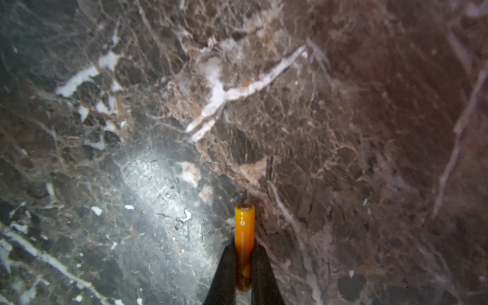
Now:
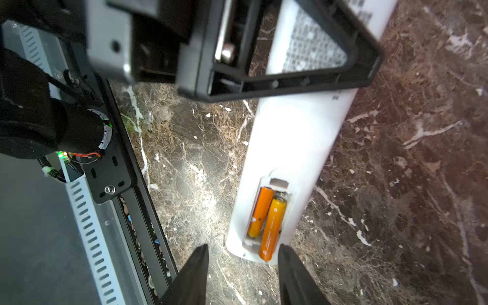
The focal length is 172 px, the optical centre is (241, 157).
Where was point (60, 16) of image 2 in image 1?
moved
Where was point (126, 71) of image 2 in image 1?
moved
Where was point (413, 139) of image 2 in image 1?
[205, 115]
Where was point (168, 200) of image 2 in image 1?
out of view
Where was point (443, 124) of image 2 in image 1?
[265, 62]
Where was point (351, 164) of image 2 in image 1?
[91, 195]
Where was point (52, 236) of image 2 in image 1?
out of view
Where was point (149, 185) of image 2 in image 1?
out of view
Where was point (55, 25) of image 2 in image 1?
moved
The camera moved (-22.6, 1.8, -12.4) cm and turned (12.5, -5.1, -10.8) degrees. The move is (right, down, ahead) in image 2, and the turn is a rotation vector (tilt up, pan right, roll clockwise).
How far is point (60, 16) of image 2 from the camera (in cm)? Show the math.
Same point in image 1: it moved, so can't triangulate
Estimated depth ≈ 7.4 cm
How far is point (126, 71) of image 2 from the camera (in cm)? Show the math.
Same point in image 1: it moved, so can't triangulate
Estimated depth ≈ 5.2 cm
